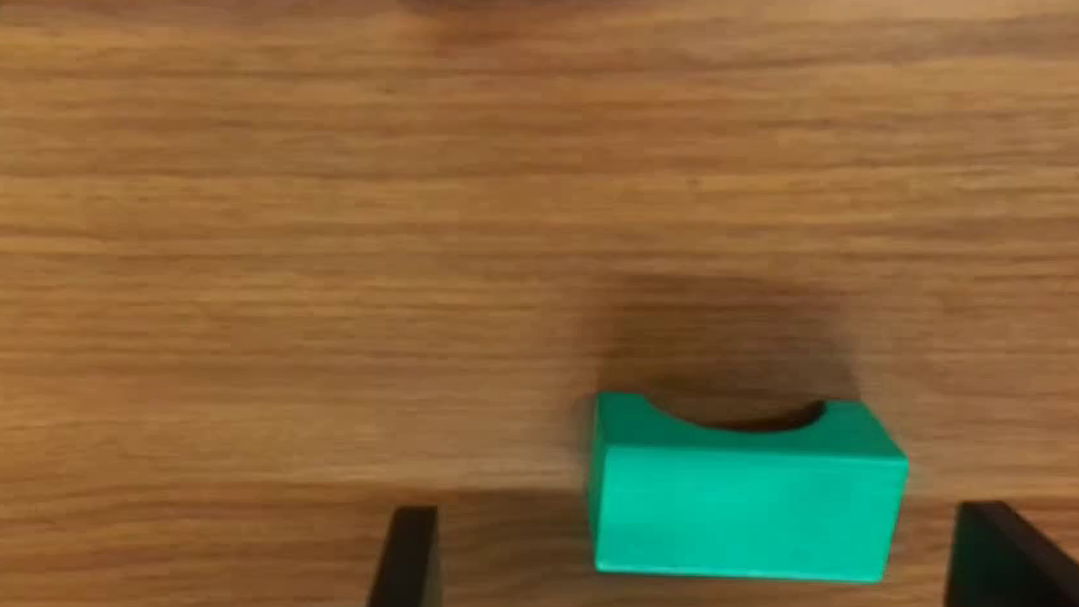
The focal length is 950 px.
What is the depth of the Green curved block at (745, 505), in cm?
19.1
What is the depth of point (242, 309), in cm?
20.2
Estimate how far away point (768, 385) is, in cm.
20.8
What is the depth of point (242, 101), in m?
0.184
